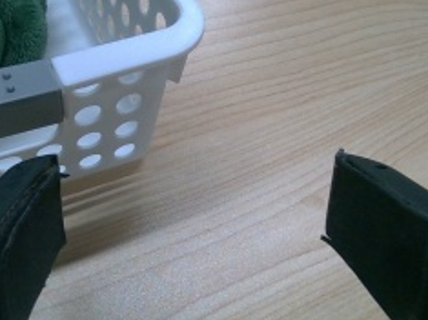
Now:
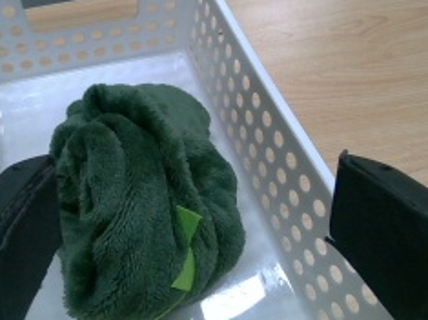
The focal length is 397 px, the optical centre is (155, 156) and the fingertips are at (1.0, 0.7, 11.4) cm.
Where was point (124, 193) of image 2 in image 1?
out of view
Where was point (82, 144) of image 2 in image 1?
out of view
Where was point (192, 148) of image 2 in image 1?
out of view
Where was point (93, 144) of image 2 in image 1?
out of view
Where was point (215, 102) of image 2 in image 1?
out of view
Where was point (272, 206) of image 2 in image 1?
[88, 6]
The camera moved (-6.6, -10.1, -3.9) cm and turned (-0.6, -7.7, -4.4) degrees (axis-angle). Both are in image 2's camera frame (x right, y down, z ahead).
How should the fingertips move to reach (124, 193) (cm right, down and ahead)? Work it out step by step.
In image 1: out of view, so can't triangulate
Depth by eye ≈ 15.3 cm
Right of the camera = (x − centre x) × depth / focal length = (124 − 155) × 15.3 / 397 = -1.2 cm
Down from the camera = (y − centre y) × depth / focal length = (193 − 156) × 15.3 / 397 = 1.4 cm
Offset = (right, down, depth) − fingertips = (-1.2, 1.4, 15.3) − (1.0, 0.7, 11.4) = (-2.2, 0.7, 3.9) cm
Between the fingers? no
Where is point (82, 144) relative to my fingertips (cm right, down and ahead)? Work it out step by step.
In image 1: out of view, so can't triangulate
Depth by eye ≈ 17.1 cm
Right of the camera = (x − centre x) × depth / focal length = (82 − 155) × 17.1 / 397 = -3.1 cm
Down from the camera = (y − centre y) × depth / focal length = (144 − 156) × 17.1 / 397 = -0.5 cm
Offset = (right, down, depth) − fingertips = (-3.1, -0.5, 17.1) − (1.0, 0.7, 11.4) = (-4.1, -1.2, 5.7) cm
Between the fingers? no
